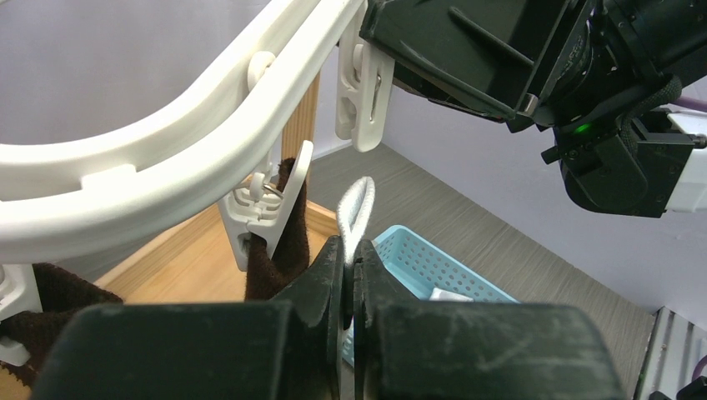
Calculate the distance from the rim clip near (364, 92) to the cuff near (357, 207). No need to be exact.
50 millimeters.

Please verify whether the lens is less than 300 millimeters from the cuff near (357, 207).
Yes.

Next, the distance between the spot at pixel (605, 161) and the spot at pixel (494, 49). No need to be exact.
136 millimeters.

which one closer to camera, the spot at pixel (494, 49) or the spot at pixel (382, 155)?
The spot at pixel (494, 49).

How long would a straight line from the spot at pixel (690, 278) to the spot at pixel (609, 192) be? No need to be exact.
581 millimeters.

